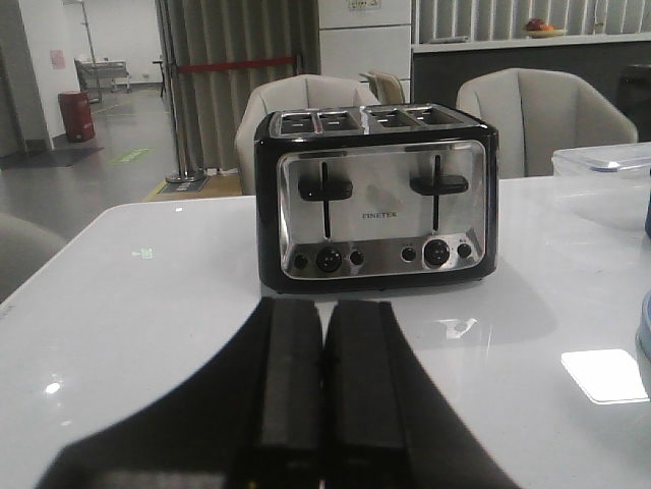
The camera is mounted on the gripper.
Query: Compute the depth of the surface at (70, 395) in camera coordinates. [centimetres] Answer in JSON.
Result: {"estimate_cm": 41.6}
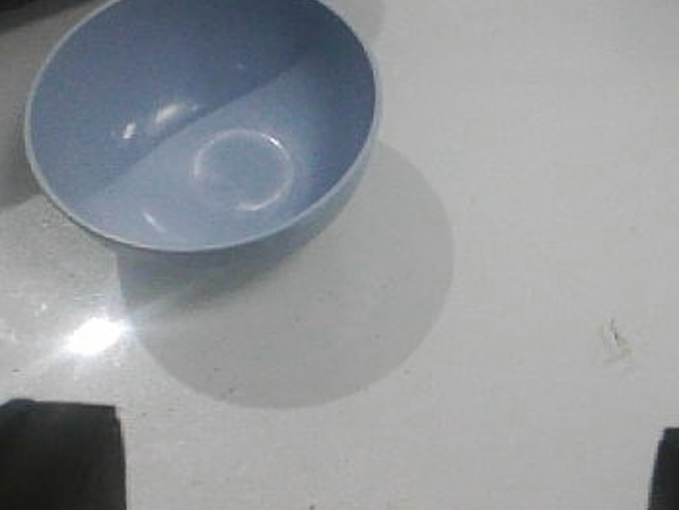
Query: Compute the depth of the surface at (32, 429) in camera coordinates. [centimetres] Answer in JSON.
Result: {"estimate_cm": 10.2}
